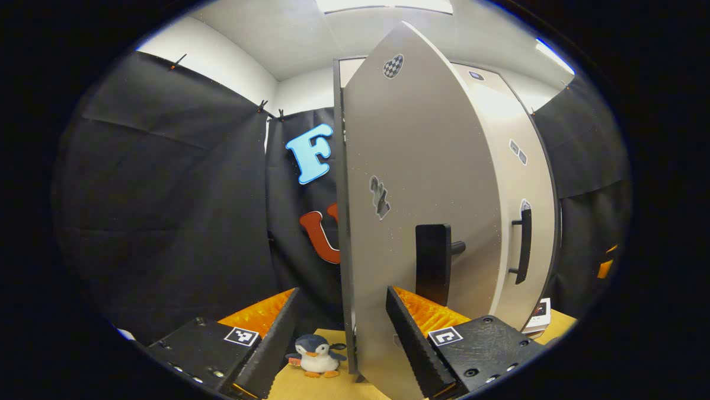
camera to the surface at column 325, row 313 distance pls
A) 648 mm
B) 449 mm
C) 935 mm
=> C
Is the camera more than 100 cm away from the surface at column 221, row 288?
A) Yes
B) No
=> B
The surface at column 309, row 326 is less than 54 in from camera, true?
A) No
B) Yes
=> B
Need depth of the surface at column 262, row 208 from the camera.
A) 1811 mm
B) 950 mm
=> B
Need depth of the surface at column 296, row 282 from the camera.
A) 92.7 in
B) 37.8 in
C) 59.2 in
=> B
